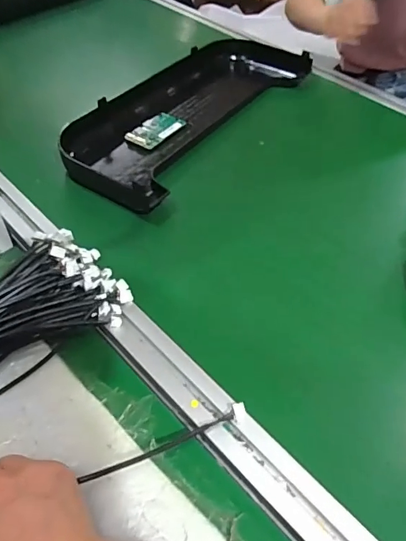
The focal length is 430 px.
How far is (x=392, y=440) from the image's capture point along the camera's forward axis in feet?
1.388

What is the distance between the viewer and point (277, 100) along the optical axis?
78.3cm

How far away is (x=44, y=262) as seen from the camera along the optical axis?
17.36 inches

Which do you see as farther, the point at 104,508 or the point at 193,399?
the point at 193,399

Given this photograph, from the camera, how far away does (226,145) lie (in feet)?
2.212

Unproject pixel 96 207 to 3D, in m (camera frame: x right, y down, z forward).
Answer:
(-0.136, -0.081, 0.556)

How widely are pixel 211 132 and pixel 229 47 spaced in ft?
0.724

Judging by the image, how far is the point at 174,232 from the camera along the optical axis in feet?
1.781

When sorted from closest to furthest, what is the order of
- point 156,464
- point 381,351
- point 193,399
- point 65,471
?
point 65,471, point 156,464, point 193,399, point 381,351

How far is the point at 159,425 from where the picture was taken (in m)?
0.376

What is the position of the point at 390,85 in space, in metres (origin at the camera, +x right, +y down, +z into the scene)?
(0.500, -0.495, 1.155)

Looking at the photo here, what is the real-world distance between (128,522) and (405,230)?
0.448 m

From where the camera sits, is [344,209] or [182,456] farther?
[344,209]

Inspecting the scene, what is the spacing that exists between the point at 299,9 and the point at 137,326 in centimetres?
81.4

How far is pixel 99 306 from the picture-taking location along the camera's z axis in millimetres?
434

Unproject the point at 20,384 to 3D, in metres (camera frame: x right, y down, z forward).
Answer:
(-0.163, 0.103, 0.391)

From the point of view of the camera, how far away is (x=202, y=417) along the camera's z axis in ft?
1.258

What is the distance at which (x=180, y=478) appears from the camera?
1.131ft

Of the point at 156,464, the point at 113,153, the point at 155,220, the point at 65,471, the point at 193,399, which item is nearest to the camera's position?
the point at 65,471

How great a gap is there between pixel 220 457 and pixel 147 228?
0.939 feet

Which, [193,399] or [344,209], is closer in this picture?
[193,399]

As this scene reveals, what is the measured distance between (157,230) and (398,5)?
0.900m

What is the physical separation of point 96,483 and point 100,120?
496 millimetres
